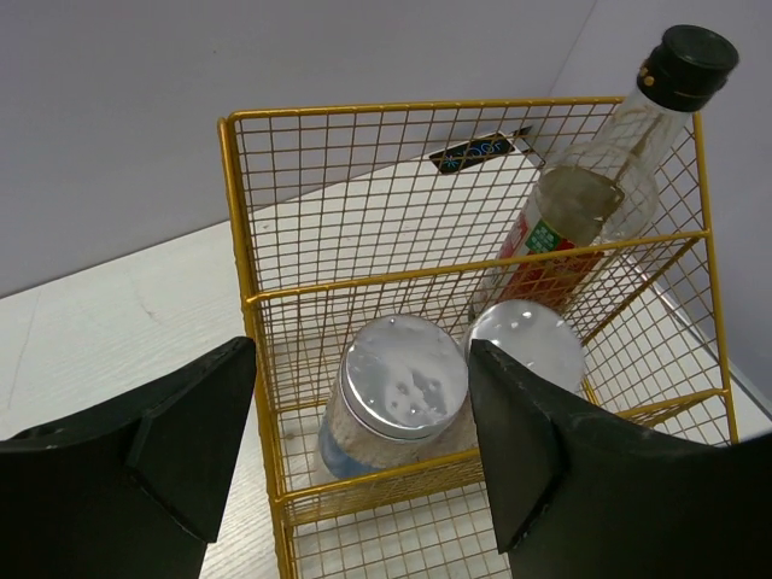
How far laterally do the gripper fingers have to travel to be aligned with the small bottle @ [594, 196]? 12.0 cm to the right
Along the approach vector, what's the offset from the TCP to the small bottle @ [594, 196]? 11.8 cm
